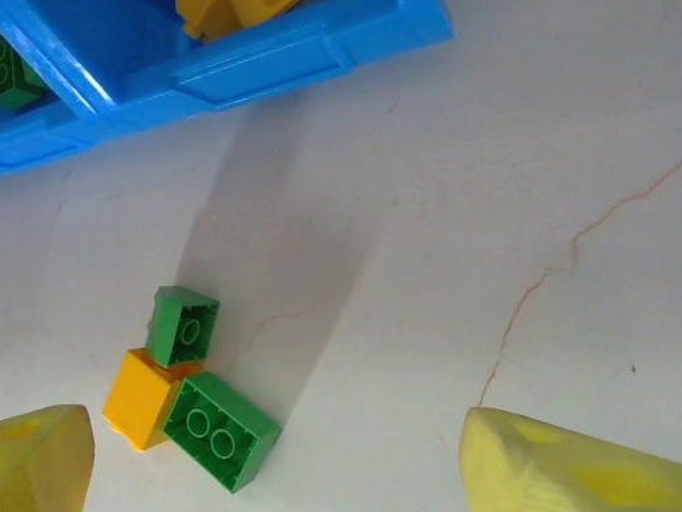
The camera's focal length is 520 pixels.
Going from the top of the image toward the bottom, which do you get to later: the green lego at (x=226, y=434) or the green brick at (x=13, y=85)? the green lego
If the green lego at (x=226, y=434) were spun around to face directly toward the green brick at (x=13, y=85), which side of the picture would it be facing, right or left? left
Scanning the image like a line of English text, which would you come to first, the green lego at (x=226, y=434) or the green brick at (x=13, y=85)? the green brick
If the photo is rotated 90 degrees clockwise, which ends up farther left: the green brick at (x=13, y=85) or the green lego at (x=226, y=434)? the green lego
